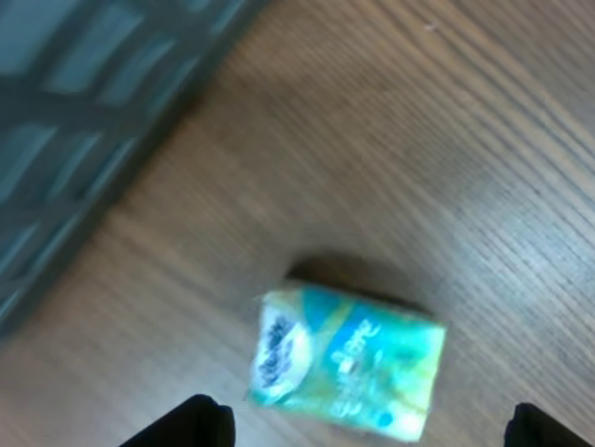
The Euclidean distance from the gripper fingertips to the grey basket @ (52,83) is 10.8 cm.
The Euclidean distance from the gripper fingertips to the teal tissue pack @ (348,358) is 9.3 cm.
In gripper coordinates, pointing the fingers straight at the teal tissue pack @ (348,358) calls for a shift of 0.6 cm to the left and 4.6 cm down.
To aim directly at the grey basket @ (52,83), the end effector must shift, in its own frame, up.
